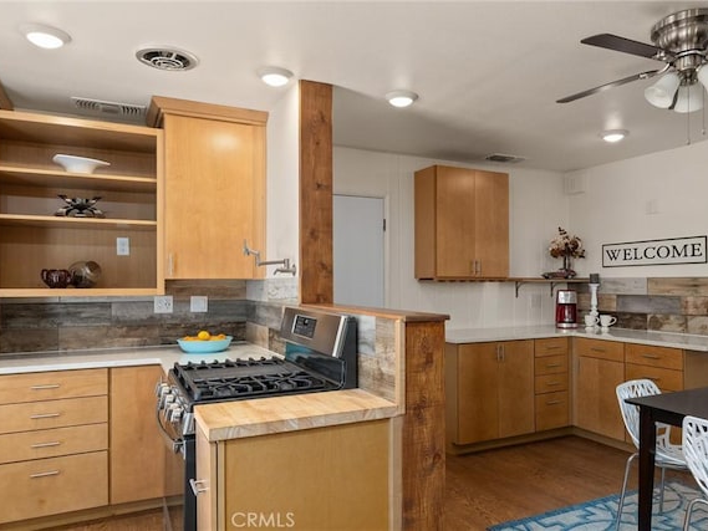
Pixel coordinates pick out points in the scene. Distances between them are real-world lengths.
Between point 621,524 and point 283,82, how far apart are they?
2.89 meters

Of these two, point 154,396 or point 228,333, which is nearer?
point 154,396

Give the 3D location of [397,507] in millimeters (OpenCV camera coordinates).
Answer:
(157, 873, 1844)

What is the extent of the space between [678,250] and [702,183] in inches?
21.0

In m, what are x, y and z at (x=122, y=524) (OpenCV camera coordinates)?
(-1.24, 1.39, 2.79)

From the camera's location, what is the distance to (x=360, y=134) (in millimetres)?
3644

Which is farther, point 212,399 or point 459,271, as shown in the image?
point 459,271

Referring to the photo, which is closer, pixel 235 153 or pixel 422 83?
pixel 422 83

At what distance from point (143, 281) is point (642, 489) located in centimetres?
299

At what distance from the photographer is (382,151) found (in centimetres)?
412

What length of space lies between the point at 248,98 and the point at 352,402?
6.11ft

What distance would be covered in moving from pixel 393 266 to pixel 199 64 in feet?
7.42

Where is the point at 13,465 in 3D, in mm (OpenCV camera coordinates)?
(-1700, 999, 2601)

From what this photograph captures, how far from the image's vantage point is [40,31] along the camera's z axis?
6.84ft

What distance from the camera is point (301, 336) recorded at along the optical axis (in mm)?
2424

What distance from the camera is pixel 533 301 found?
480 centimetres

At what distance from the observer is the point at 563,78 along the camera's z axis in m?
2.59

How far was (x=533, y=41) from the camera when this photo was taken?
7.11ft

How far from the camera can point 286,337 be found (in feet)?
8.55

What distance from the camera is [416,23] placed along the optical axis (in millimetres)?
2008

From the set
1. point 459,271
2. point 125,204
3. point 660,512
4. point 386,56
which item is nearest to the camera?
point 386,56

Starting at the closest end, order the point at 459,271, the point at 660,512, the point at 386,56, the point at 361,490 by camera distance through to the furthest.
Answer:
the point at 361,490 < the point at 386,56 < the point at 660,512 < the point at 459,271

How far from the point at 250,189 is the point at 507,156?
225 centimetres
